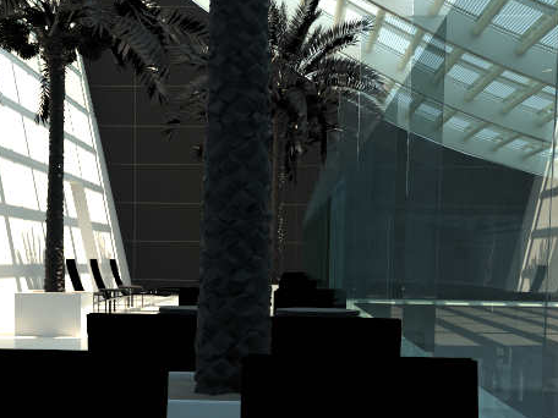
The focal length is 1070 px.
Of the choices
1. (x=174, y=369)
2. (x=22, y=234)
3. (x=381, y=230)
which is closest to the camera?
(x=174, y=369)

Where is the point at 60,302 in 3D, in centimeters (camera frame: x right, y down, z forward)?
(-323, 137, 1561)

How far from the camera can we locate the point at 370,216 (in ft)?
22.0

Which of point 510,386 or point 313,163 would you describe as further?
point 313,163

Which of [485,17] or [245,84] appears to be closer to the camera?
[485,17]

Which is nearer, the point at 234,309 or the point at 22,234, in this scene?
the point at 234,309

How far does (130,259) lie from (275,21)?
14324 mm

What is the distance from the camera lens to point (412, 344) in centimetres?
384

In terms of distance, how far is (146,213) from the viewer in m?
34.9

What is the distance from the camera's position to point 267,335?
4360 mm

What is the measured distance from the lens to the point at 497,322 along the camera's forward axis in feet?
12.6

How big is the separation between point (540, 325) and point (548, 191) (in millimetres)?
474

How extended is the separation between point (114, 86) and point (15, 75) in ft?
35.4

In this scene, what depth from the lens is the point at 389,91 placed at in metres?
6.74

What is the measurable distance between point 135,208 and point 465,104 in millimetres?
31451

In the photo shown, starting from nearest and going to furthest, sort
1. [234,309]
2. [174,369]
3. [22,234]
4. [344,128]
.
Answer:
[234,309] < [174,369] < [344,128] < [22,234]

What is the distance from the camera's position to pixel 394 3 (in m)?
22.3

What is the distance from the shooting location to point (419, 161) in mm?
3872

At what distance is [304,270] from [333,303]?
62.2ft

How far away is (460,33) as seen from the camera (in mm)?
3893

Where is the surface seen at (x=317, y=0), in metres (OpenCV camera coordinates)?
(0.76, -4.16, 22.69)

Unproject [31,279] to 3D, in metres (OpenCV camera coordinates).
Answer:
(-5.01, 1.41, 21.39)

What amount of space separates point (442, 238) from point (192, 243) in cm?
3115
